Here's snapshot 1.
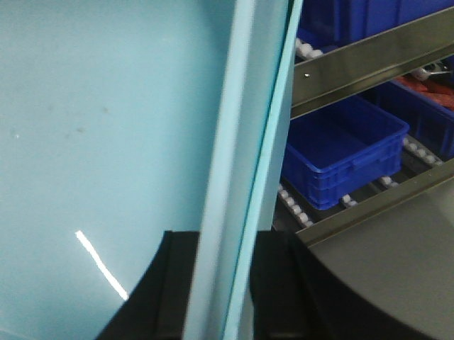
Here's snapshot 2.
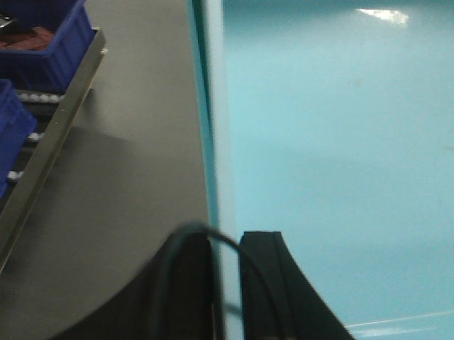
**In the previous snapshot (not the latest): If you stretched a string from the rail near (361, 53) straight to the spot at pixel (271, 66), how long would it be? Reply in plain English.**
Straight line: 53.7 cm.

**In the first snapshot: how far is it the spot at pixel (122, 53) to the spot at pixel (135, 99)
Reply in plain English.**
The distance is about 2.7 cm.

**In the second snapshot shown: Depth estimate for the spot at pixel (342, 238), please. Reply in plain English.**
Depth: 20.7 cm.

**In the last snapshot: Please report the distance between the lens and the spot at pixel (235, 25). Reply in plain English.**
That's 23.7 cm.

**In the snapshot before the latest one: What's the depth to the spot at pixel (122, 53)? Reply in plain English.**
I'd say 20.0 cm.

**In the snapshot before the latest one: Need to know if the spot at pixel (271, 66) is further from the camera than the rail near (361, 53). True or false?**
False

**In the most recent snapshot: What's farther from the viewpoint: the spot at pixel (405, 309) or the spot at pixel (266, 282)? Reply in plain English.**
The spot at pixel (405, 309) sits farther back.

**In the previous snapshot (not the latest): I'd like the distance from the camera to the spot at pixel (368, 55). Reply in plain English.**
61.6 cm from the camera.

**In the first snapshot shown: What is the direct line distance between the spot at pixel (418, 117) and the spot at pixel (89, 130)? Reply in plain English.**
113.6 cm

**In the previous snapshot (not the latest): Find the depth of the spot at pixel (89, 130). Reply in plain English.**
21.1 cm, roughly.

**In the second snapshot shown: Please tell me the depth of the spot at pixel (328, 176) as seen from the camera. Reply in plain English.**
About 21.5 cm from the camera.

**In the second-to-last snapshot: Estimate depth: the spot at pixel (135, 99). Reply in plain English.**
That's 20.5 cm.

